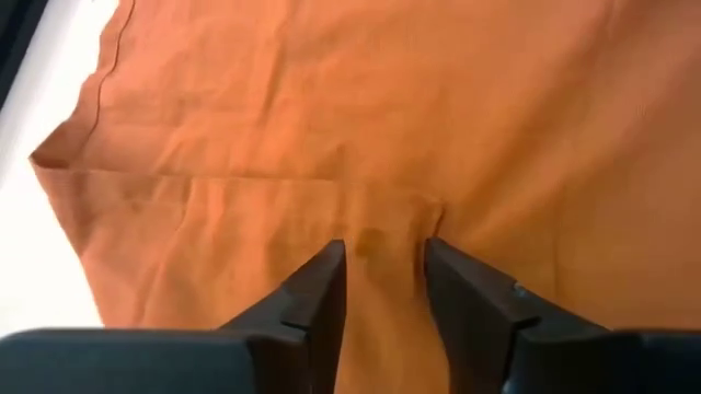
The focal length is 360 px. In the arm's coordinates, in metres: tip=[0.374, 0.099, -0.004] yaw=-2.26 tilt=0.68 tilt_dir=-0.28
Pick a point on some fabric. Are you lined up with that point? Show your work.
Fabric: at (288, 124)
Going straight down, the gripper lands at: (391, 264)
Error right in the image ≈ -0.040 m
Error up in the image ≈ 0.058 m
Image right, in the arm's axes = (cos(yaw), sin(yaw)) = (cos(-2.26), sin(-2.26)) = (-0.636, -0.772)
Image up, in the arm's axes = (-sin(yaw), cos(yaw)) = (0.772, -0.636)
Move = error right * image right + error up * image up = -0.040 * (-0.636, -0.772) + 0.058 * (0.772, -0.636) = (0.070, -0.006) m
Goal = tip + move = (0.374, 0.099) + (0.070, -0.006) = (0.444, 0.093) m
Length of the move = sqrt(0.070^2 + (-0.006)^2) = 0.070 m
Lined up (within 0.02 m)? 0.070 >= 0.02, so no
